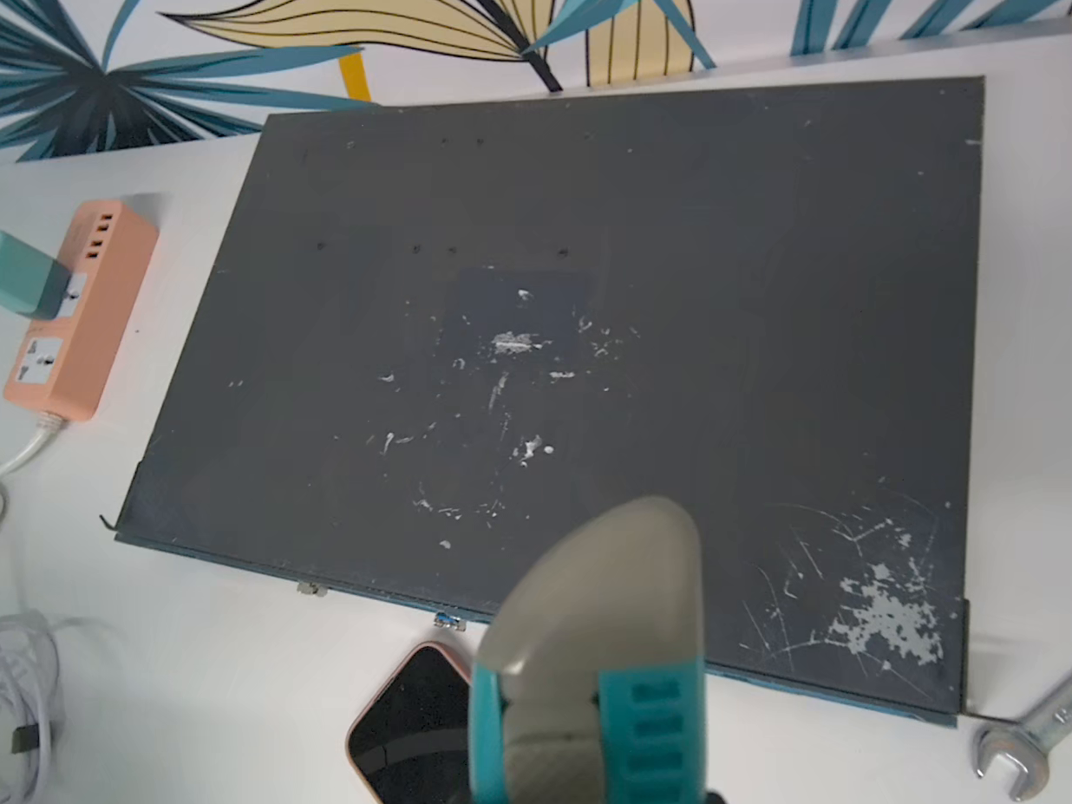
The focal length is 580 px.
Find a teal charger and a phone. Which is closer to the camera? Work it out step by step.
Teal charger: at (11, 273), depth ≈ 39.9 cm
Phone: at (404, 743), depth ≈ 30.5 cm
Compare the depths: 30.5 < 39.9
Closer to the camera: phone
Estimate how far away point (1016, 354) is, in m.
0.293
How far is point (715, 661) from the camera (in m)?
0.249
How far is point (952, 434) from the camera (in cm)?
24.7
